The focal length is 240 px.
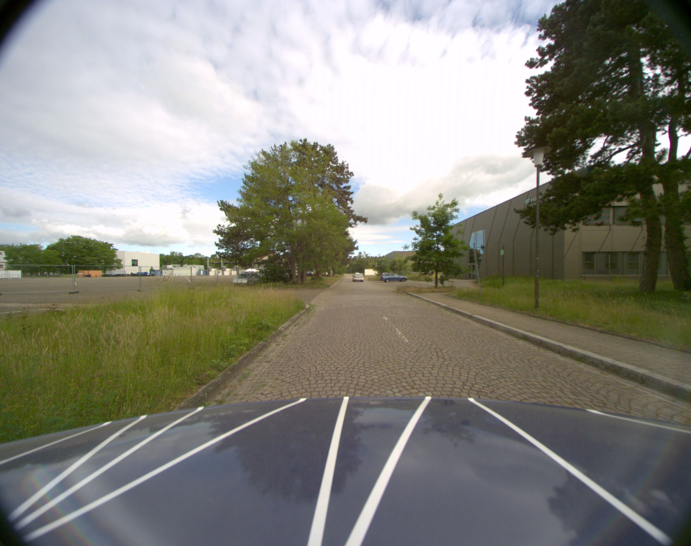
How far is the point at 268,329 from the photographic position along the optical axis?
20.9 ft

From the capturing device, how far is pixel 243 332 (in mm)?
5514

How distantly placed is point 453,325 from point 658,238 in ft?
39.0

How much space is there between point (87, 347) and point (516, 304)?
12523 mm

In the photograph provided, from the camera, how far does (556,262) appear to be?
73.7ft

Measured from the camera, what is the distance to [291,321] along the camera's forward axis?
8.25m

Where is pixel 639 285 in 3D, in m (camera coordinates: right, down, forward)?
(14.12, 0.49, 11.73)

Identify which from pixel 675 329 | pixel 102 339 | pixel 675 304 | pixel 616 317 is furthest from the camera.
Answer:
pixel 675 304

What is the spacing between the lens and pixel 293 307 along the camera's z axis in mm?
9258

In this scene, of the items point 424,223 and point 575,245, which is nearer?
point 424,223

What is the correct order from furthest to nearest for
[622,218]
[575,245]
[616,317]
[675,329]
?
1. [575,245]
2. [622,218]
3. [616,317]
4. [675,329]

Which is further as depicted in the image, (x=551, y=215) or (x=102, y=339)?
(x=551, y=215)

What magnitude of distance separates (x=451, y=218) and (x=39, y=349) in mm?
20162

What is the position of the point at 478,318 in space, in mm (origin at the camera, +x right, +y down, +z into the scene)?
(4550, 1492, 8358)

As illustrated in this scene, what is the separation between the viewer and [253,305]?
306 inches

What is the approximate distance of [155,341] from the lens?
3962 millimetres

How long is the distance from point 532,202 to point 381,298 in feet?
72.4

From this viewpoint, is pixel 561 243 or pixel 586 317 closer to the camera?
pixel 586 317

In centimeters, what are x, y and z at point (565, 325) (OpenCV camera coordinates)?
(601, 136, 667)

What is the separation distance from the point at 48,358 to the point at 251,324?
10.5 feet

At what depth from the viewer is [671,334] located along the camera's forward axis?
210 inches

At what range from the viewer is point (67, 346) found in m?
3.56

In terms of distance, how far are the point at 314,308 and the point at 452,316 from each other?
616 centimetres
